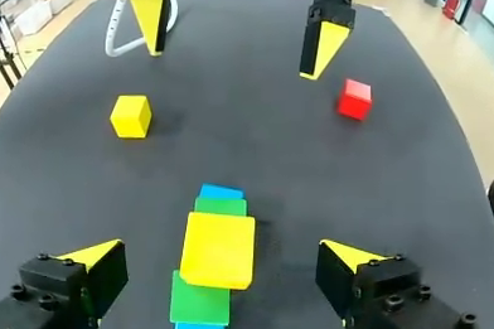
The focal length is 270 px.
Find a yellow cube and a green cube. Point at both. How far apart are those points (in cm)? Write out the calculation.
Yellow cube: at (131, 115), depth ≈ 23.3 cm
Green cube: at (193, 304), depth ≈ 11.8 cm
Gap across the image ≈ 13.2 cm
Depth gap = 23.3 - 11.8 = 11.5 cm
Straight-line distance = sqrt(gap across the image^2 + depth gap^2) = sqrt(13.2^2 + 11.5^2) = 17.5 cm
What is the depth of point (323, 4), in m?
0.13
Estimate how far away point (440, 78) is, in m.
1.63
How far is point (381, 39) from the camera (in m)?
0.39
